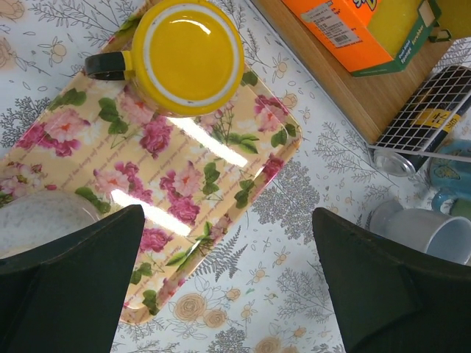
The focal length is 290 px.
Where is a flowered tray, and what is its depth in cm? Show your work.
Location: (98, 146)
Endpoints: (64, 90), (226, 229)
Size in the image = √((226 - 64)² + (229 - 90)²) = 213 px
True size ≈ 21.1 cm
Depth = focal length · true size / size in the image = 290 · 21.1 / 213 = 28.7 cm
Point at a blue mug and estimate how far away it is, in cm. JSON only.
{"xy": [450, 176], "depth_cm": 40.0}
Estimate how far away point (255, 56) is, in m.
0.309
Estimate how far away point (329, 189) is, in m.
0.382
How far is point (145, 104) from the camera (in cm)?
28.1
